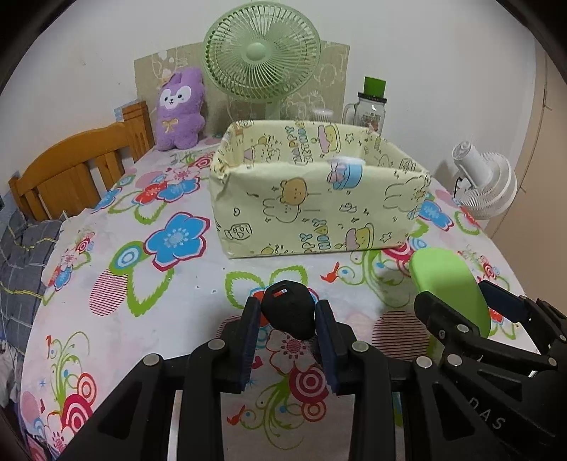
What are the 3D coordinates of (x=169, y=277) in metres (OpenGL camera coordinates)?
(-0.116, -0.029, -0.196)

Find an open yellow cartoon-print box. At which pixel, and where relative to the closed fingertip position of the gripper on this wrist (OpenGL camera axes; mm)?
[312, 213], offset (22, 64, -47)

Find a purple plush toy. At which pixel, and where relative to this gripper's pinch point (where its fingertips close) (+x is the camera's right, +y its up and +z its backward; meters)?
(181, 106), offset (-0.246, 0.369, -0.262)

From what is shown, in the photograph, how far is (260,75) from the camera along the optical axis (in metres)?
0.289

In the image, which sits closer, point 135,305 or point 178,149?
point 135,305

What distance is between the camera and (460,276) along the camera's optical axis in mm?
133

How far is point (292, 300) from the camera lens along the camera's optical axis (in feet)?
0.405

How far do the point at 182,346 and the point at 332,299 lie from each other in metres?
0.134

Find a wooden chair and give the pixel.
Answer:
[71,170]

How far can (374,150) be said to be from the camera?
0.252 meters

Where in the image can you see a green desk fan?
(262, 53)

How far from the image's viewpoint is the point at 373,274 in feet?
0.677

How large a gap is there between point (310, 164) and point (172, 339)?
176 mm

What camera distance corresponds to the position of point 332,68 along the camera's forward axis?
0.435 meters

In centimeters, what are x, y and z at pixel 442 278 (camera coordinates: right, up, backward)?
(11.7, -2.2, -13.1)

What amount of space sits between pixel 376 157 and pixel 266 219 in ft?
0.584

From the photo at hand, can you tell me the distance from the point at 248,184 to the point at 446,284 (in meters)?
0.164

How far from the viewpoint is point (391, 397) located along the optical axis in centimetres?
4.8

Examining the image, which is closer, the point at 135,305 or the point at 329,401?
the point at 329,401

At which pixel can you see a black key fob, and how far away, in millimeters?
(289, 314), 120 millimeters

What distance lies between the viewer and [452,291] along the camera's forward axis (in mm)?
124

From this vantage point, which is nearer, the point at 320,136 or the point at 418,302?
the point at 418,302
